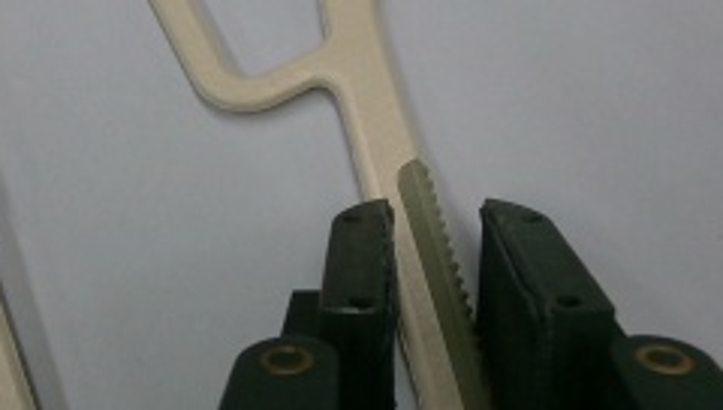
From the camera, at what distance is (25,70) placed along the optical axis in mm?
111

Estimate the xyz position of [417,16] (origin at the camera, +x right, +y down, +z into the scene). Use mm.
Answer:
(10, -32, 111)

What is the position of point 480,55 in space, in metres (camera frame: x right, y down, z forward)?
(0.020, -0.024, 0.107)

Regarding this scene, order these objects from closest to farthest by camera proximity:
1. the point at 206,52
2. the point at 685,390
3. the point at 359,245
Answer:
the point at 685,390
the point at 359,245
the point at 206,52

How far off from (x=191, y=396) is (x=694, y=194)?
0.257 ft

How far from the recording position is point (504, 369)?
81 mm

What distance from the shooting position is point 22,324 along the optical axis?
9.5 cm

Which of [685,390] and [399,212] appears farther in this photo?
[399,212]

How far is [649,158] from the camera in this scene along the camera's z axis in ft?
0.322

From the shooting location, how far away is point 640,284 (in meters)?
0.092

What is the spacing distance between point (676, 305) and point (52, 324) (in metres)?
0.089

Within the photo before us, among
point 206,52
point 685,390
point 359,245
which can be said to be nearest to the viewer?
point 685,390

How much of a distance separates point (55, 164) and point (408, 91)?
5.6 centimetres

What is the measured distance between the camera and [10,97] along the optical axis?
10.9 centimetres

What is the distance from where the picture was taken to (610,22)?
0.109 metres

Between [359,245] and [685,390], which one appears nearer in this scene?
[685,390]

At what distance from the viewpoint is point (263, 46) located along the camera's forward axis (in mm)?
111

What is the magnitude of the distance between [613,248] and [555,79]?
0.029 m

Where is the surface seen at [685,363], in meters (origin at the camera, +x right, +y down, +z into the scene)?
(0.033, 0.016, 0.066)

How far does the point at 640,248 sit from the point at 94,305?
79mm

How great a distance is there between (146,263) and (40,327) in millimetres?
17

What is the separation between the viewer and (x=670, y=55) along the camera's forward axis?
105 mm

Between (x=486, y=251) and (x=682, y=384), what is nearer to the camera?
(x=682, y=384)
